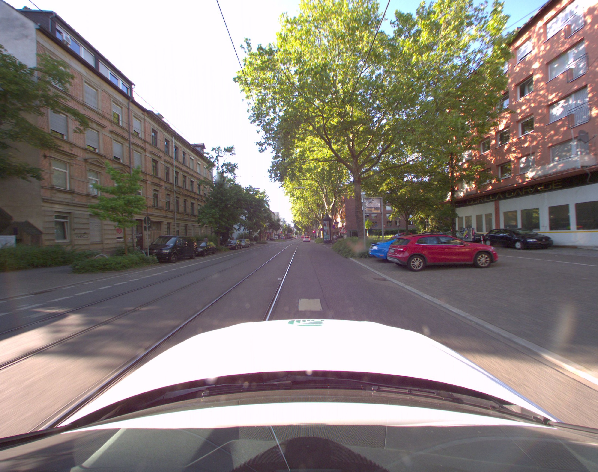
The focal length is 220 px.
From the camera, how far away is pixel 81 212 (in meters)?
16.5

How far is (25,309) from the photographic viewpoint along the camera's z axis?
5191 millimetres

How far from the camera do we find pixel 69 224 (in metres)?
15.8

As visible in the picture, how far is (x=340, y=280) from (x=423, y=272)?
365 centimetres

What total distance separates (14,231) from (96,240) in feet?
15.0

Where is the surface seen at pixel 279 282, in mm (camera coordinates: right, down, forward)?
(-770, 1531, 7222)

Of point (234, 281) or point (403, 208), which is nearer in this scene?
point (234, 281)

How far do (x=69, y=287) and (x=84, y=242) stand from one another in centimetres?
1155

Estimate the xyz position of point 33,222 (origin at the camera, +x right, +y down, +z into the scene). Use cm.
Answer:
(-1682, -77, 1396)

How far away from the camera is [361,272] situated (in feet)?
31.6

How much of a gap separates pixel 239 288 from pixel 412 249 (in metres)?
7.00

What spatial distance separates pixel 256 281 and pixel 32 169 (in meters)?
15.0

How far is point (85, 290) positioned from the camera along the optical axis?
23.7 ft

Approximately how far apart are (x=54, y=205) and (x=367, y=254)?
818 inches

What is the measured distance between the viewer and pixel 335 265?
11427mm

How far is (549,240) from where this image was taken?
46.9 feet

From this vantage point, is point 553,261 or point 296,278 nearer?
point 296,278

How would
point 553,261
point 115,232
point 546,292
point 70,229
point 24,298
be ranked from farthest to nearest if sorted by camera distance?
1. point 115,232
2. point 70,229
3. point 553,261
4. point 24,298
5. point 546,292

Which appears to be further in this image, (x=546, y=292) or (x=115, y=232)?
(x=115, y=232)

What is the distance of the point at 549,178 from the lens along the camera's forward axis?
14595 mm

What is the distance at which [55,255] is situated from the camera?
1312 cm

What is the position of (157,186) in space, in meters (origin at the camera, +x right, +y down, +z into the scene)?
(-16.43, -5.34, 25.17)

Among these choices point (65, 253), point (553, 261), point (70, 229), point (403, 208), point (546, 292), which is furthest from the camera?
point (403, 208)
